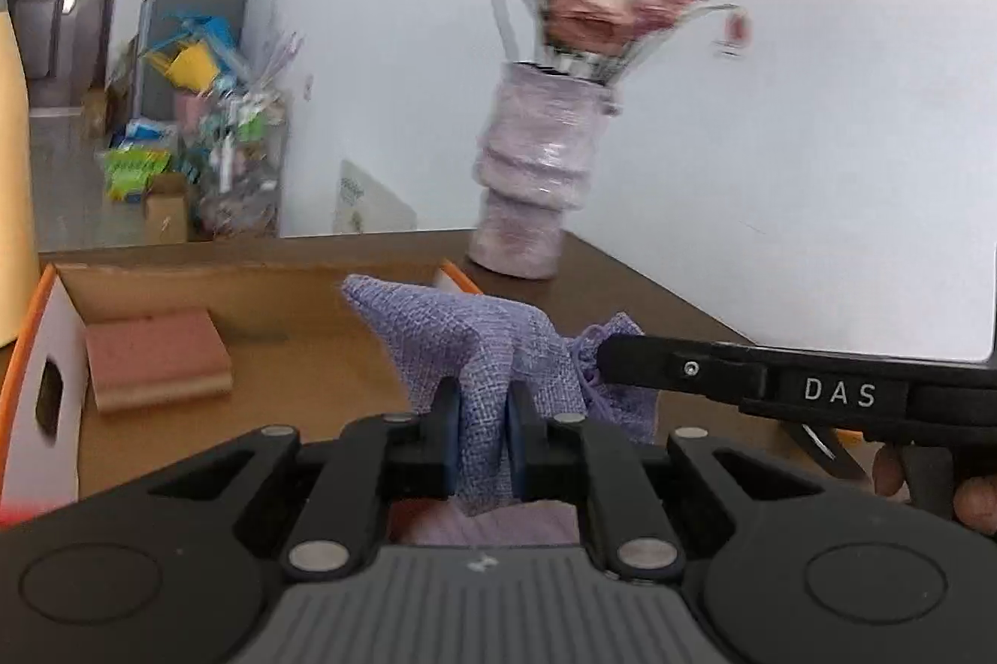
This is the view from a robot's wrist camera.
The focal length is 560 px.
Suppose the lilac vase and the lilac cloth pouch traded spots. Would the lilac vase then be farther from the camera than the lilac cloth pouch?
no

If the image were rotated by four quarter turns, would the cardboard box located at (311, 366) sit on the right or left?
left

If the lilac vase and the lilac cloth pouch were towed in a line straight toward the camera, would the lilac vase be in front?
no

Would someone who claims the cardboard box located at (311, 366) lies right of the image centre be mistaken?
yes

